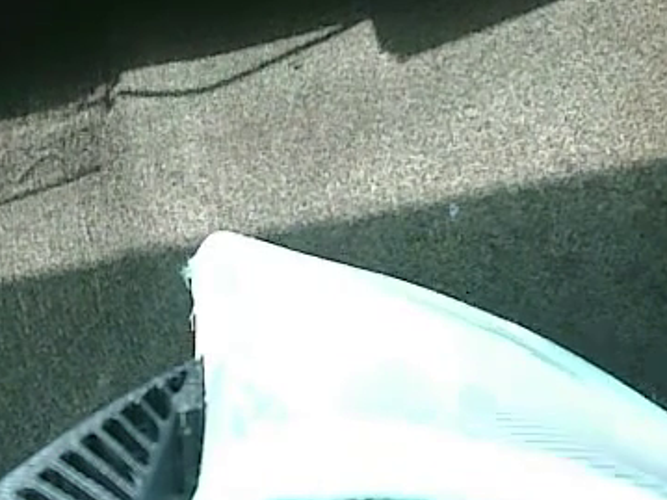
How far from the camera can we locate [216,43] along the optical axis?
368 millimetres

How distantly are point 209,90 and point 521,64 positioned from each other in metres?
0.131

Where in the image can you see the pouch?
[400,378]

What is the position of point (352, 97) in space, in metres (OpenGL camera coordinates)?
(0.008, 0.063, -0.351)

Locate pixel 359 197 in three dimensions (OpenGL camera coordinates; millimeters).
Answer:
(10, 21, -341)

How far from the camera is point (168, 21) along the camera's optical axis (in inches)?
14.77

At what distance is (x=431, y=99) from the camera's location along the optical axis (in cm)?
34.3

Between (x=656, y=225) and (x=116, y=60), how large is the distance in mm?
236

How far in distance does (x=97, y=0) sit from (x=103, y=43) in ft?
0.067

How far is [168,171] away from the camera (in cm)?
36.1

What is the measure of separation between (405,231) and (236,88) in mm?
99

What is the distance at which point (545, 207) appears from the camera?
0.324m

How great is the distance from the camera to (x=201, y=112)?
363 mm

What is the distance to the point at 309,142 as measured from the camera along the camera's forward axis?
351 mm

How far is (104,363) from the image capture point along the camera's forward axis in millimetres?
347
